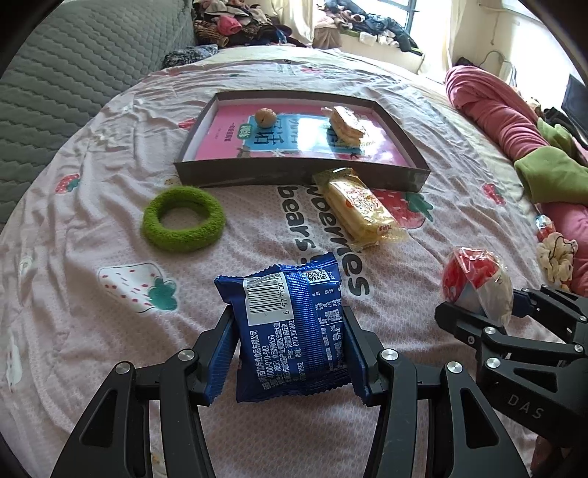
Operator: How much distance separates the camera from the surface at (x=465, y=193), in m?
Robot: 0.25 meters
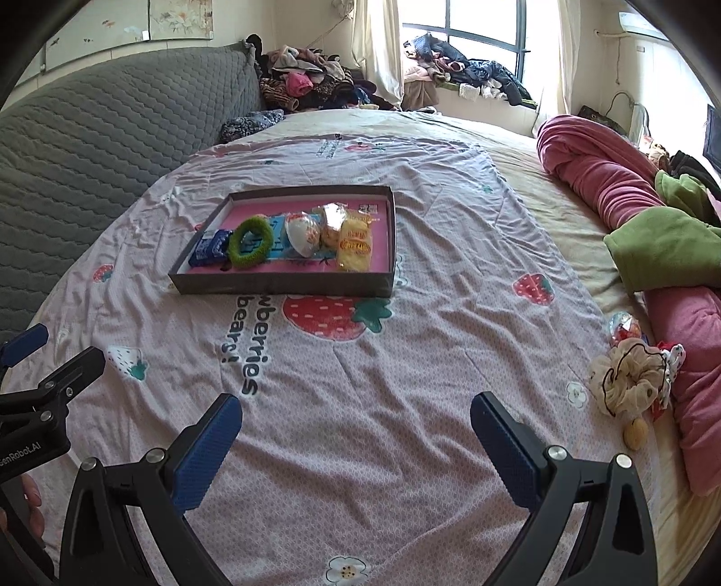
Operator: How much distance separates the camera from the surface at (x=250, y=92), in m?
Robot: 1.02 meters
